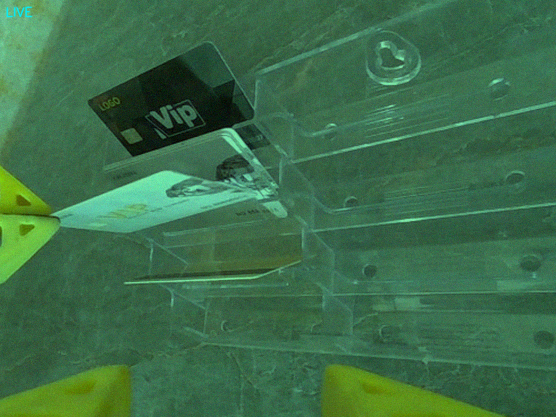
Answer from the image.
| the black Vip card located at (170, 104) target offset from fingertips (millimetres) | 26 left, 30 up, 142 forward |
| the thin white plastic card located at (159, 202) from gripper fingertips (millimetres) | 108 |
